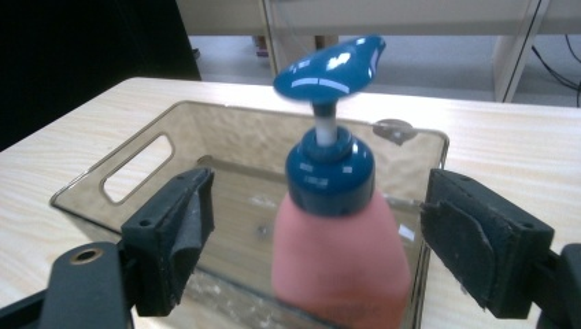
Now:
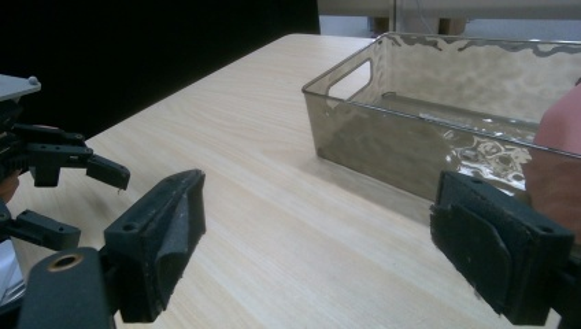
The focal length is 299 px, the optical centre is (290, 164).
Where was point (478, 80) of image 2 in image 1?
[271, 145]
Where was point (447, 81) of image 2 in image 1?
[248, 145]
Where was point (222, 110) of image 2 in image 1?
[17, 196]
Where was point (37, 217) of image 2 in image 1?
out of view
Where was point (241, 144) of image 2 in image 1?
[24, 249]
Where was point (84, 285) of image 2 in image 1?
on the gripper
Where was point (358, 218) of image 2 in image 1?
out of view
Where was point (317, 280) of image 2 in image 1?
out of view
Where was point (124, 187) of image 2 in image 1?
out of view
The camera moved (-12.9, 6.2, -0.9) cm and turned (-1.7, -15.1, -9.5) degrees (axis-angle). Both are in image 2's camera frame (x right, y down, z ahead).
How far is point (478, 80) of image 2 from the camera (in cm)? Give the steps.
Same point in image 1: (271, 145)
Lens distortion: small
Corrected for the turn = (271, 145) rotated by (1.7, 15.1, 9.5) degrees = (355, 139)
Disparity in x = 355 - 478 = -123 px
Pixels from centre = 355 - 290 = 65 px
Depth = (focal length × move right - pixels from centre × move ahead) / disparity = (299 × (-12.9) - 65 × (-0.9)) / (-123) = (-3857.1 - (-58.5)) / (-123) = -3798.6 / (-123) = 30.9 cm
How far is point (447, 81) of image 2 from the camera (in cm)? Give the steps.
Same point in image 1: (248, 145)
Lens distortion: small
Corrected for the turn = (248, 145) rotated by (1.7, 15.1, 9.5) degrees = (331, 136)
Disparity in x = 331 - 447 = -116 px
Pixels from centre = 331 - 290 = 41 px
Depth = (focal length × move right - pixels from centre × move ahead) / disparity = (299 × (-12.9) - 41 × (-0.9)) / (-116) = (-3857.1 - (-36.9)) / (-116) = -3820.2 / (-116) = 32.9 cm
